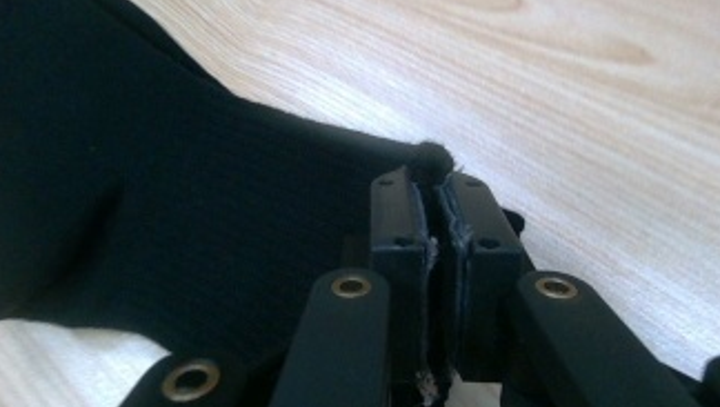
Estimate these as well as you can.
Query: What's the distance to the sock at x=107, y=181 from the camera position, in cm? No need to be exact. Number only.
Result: 17
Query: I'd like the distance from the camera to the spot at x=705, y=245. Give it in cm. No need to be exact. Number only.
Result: 13
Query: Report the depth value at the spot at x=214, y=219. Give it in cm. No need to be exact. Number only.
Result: 16
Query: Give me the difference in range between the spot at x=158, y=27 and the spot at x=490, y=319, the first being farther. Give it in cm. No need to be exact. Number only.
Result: 12
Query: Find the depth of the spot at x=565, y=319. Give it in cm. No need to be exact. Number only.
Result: 7
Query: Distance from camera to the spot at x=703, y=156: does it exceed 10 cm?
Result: yes
